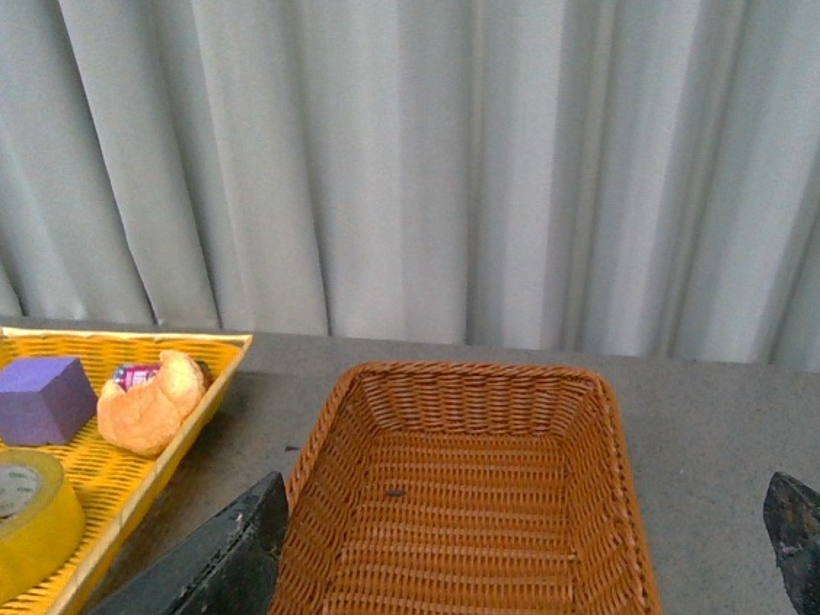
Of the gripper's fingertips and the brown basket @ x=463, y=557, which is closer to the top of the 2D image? The gripper's fingertips
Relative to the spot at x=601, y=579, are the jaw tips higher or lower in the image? Higher
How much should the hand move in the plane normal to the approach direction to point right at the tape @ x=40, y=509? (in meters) 0.304 m left and 0.220 m down
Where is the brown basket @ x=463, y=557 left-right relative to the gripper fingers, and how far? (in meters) 0.011 m left
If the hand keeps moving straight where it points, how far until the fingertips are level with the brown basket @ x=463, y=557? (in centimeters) Around 21.2 cm
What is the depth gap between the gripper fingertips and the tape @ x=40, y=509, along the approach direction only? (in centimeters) Around 21.4 cm
